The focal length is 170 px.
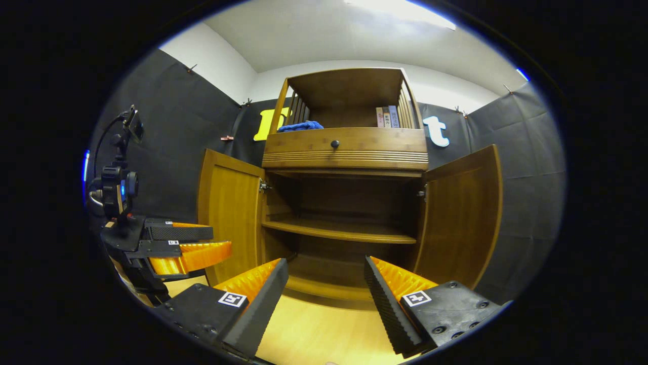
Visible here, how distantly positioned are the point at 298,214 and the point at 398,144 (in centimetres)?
68.8

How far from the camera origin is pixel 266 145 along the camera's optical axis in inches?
23.08

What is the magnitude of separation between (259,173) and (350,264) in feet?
2.426

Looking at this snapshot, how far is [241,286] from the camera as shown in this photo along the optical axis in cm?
8.1

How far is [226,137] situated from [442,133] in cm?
163.9

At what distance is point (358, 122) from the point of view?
0.889 m

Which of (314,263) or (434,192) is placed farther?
(314,263)

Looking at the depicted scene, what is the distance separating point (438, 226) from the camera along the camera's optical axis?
29.1 centimetres

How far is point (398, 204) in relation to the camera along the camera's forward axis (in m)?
0.790

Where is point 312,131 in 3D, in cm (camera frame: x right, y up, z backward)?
(-4.5, 21.9, -53.8)

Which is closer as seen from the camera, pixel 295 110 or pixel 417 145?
pixel 417 145

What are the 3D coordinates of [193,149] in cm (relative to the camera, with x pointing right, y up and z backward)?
(-88.4, 28.0, -79.2)

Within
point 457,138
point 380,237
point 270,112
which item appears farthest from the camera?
point 270,112

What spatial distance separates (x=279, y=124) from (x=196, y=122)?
0.628 metres

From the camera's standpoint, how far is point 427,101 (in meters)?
1.013

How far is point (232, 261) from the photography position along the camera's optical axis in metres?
0.410

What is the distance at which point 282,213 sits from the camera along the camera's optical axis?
0.743 metres

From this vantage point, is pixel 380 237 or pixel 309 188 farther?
pixel 309 188

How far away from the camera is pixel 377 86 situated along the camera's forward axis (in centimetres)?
67.8

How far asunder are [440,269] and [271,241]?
2.136 ft

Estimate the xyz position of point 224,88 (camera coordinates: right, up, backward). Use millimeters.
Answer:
(-1190, 1300, -1292)

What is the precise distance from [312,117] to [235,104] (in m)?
0.835

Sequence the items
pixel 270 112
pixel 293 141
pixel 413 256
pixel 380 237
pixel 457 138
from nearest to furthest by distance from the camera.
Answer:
pixel 413 256 → pixel 380 237 → pixel 293 141 → pixel 457 138 → pixel 270 112
